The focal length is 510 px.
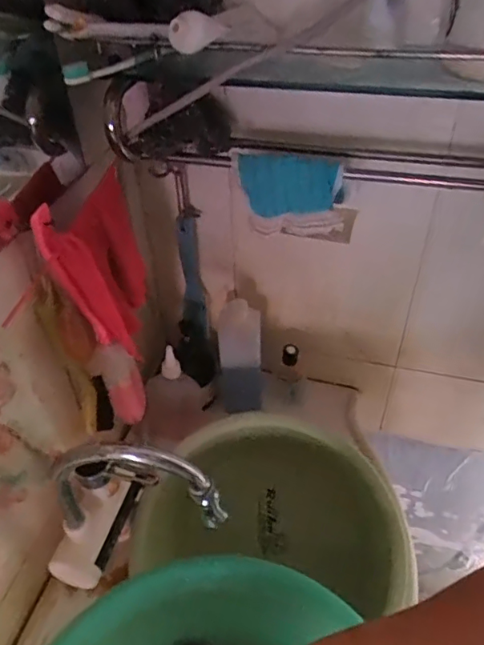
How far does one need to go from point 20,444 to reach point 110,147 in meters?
0.299

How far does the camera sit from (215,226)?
0.693 metres

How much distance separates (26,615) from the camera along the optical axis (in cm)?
60.0

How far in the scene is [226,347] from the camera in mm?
729

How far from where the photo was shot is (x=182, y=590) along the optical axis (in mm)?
519

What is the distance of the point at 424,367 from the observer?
0.778m

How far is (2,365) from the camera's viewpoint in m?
0.403

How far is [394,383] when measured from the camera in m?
0.811

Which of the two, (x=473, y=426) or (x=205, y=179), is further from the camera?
(x=473, y=426)

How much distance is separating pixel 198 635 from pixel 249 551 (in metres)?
0.245

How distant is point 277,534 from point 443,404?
0.327 m

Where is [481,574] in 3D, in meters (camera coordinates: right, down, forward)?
(0.181, 0.190, 0.388)

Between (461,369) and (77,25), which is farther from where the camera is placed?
(461,369)

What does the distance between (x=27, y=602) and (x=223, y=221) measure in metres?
0.522

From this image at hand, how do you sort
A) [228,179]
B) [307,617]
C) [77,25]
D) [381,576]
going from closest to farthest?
[77,25]
[307,617]
[228,179]
[381,576]

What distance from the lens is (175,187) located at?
65.3 cm

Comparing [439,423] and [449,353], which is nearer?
[449,353]

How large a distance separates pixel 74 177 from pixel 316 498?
52.5 cm

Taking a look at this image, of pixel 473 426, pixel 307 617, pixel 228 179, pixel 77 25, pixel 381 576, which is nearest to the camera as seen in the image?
pixel 77 25

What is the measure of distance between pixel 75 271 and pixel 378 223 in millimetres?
335

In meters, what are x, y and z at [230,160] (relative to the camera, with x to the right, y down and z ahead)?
(-0.012, -0.168, 0.533)

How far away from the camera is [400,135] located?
0.555 m

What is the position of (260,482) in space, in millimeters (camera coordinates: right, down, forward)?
(26, 233, 745)
